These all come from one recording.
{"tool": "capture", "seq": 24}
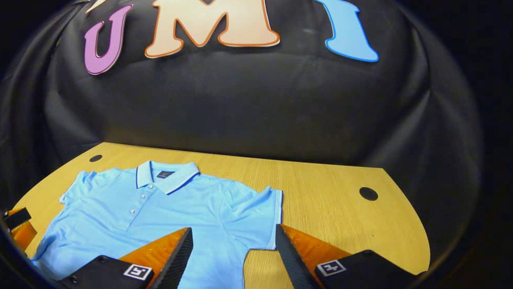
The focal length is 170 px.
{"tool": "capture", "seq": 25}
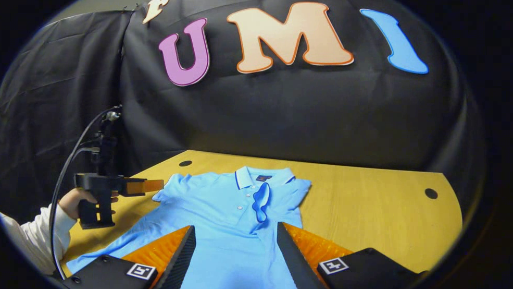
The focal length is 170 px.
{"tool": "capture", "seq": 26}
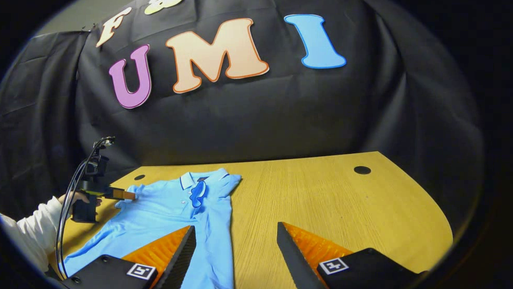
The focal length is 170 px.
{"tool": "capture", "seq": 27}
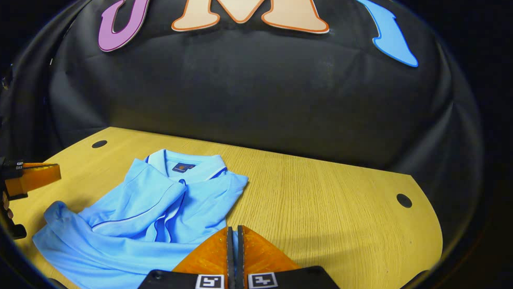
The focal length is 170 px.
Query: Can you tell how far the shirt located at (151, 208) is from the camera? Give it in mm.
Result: 176
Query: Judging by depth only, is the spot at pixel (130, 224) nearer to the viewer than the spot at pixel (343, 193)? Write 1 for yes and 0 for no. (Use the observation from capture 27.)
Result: 1
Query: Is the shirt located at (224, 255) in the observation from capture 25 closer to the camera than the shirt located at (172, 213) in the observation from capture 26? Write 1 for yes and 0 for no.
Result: 1
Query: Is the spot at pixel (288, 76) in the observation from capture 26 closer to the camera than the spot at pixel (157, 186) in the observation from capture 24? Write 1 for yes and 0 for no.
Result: 0
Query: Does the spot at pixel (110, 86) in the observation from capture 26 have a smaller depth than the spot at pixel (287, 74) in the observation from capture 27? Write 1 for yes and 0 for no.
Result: 0
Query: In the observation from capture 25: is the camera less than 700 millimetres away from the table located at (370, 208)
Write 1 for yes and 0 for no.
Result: 1
